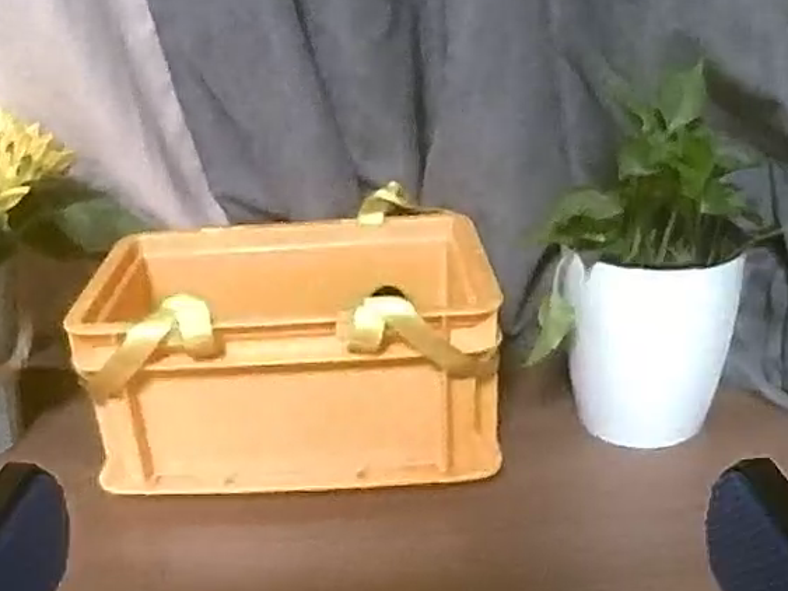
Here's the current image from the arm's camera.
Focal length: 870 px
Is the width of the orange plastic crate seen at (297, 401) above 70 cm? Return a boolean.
False
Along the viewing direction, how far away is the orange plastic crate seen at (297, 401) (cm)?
57.1 cm
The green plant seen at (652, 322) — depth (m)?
0.573 m
